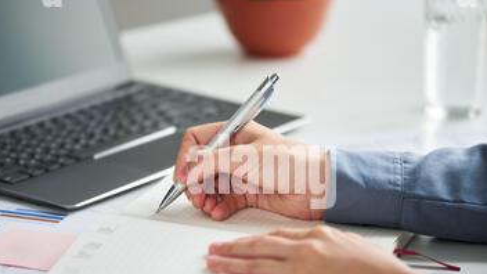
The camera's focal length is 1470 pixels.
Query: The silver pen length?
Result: roughly 140 millimetres
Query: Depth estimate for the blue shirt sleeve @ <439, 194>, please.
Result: roughly 1102 millimetres
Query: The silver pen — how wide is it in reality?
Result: roughly 10 millimetres
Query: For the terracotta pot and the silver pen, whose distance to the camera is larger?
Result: the terracotta pot
